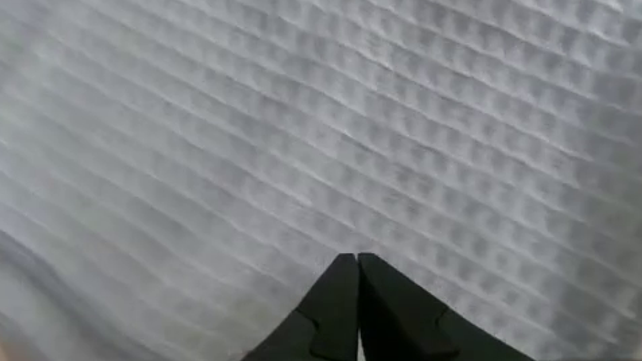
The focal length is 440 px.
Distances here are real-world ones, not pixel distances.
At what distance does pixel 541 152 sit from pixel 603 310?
45 millimetres

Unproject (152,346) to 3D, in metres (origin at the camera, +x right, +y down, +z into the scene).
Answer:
(-0.050, 0.049, 0.126)

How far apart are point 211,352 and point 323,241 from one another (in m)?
0.05

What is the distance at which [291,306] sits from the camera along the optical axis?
0.12 meters

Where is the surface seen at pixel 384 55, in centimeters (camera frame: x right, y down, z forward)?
(1.9, -3.8, 13.5)

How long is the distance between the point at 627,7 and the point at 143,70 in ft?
0.49

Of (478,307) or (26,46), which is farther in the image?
(26,46)

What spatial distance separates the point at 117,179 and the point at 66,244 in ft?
0.09

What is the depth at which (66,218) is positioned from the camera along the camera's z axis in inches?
5.45

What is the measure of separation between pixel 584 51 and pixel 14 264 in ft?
0.62

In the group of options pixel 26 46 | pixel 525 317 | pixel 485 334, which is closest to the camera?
pixel 485 334

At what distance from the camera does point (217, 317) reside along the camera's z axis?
0.13m

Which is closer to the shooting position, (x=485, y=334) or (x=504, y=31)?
(x=485, y=334)

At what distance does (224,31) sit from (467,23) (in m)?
0.08

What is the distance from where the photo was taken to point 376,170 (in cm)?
12.9

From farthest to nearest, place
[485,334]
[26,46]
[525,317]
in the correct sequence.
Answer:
1. [26,46]
2. [525,317]
3. [485,334]

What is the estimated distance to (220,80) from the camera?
0.458 feet

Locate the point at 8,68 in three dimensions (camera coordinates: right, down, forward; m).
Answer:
(-0.110, -0.040, 0.151)

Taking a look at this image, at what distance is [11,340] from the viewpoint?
0.436 feet

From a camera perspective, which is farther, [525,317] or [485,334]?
[525,317]

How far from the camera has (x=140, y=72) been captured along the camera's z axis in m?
0.14

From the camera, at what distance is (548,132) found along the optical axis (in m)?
0.12

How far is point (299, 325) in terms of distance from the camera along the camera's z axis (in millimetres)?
67
